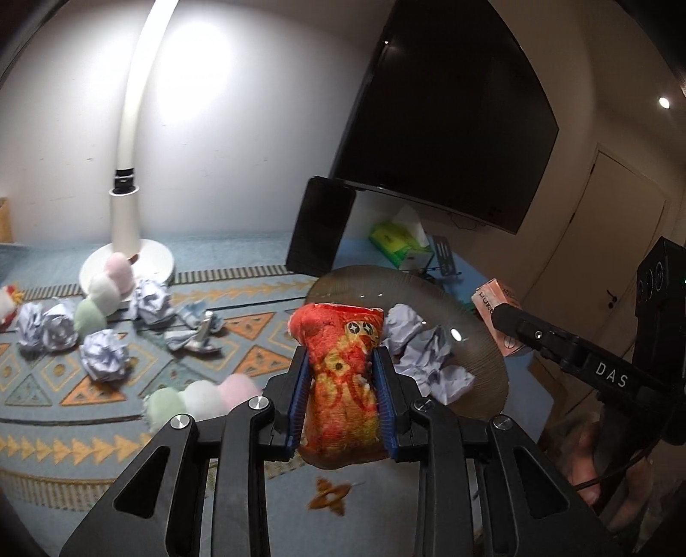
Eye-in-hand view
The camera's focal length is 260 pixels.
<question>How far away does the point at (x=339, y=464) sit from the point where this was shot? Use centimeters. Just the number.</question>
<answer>8.7</answer>
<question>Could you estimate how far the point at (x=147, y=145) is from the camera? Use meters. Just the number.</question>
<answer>0.268</answer>
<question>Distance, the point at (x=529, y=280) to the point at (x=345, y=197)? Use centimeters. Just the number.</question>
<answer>228.3</answer>
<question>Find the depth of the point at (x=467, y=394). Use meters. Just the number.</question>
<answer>0.255</answer>
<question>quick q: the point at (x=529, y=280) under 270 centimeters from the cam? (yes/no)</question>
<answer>Yes.</answer>
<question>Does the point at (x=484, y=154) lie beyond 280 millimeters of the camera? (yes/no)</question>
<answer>Yes.</answer>
